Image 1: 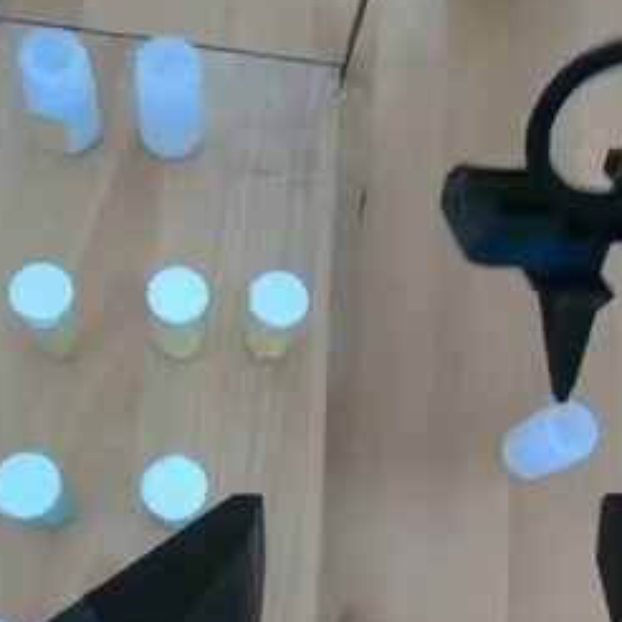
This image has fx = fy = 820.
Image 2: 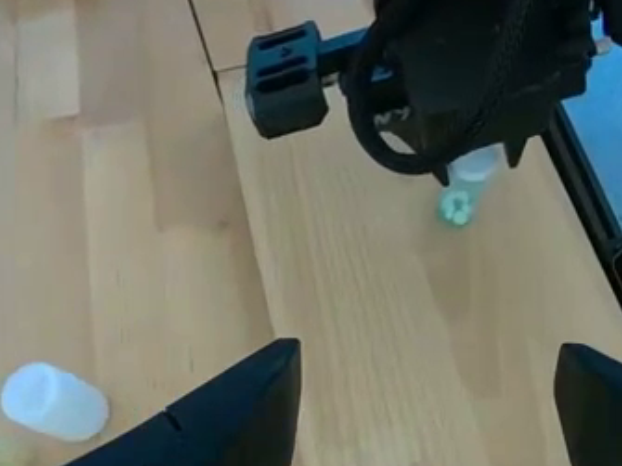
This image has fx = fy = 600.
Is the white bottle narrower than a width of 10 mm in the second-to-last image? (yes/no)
no

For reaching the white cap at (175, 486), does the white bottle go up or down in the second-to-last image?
down

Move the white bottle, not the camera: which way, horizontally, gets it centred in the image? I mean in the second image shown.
right

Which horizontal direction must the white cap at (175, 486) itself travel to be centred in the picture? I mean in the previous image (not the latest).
right

